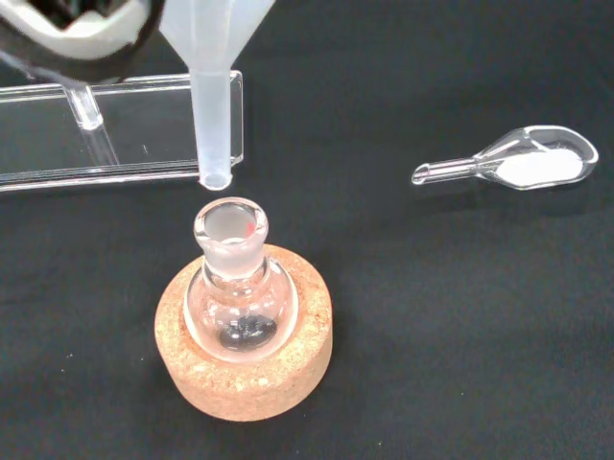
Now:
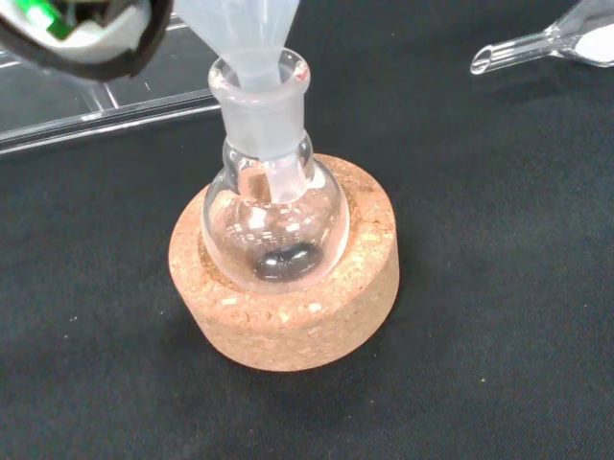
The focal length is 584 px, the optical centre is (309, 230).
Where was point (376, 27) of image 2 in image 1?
[344, 118]
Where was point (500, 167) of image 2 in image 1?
[421, 267]
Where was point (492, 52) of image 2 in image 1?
[429, 169]
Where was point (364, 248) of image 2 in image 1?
[305, 337]
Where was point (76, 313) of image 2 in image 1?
[71, 351]
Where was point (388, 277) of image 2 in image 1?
[321, 358]
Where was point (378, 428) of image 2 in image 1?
out of view
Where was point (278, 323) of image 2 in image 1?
[234, 391]
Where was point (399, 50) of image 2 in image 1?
[359, 144]
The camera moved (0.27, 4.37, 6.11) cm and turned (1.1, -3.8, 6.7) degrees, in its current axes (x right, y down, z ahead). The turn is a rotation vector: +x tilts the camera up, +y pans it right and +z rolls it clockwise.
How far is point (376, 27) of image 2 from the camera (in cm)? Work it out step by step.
In image 1: (344, 118)
Lens distortion: small
Without the rotation = (344, 118) rotated by (-1.1, 3.8, -6.7) degrees = (370, 123)
Disparity in y = 123 - 27 = 96 px
Pixels from centre = 123 - 230 = -107 px
Depth = (focal length * move down - pixels from centre * move ahead) / disparity = (584 * 4.37 - (-107) * 6.11) / 96 = (2552.08 - (-653.77)) / 96 = 3205.85 / 96 = 33.4 cm
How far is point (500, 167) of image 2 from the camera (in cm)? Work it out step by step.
In image 1: (421, 267)
Lens distortion: small
Without the rotation = (421, 267) rotated by (-1.1, 3.8, -6.7) degrees = (466, 263)
Disparity in y = 263 - 167 = 96 px
Pixels from centre = 263 - 230 = 33 px
Depth = (focal length * move down - pixels from centre * move ahead) / disparity = (584 * 4.37 - 33 * 6.11) / 96 = (2552.08 - 201.63) / 96 = 2350.45 / 96 = 24.5 cm
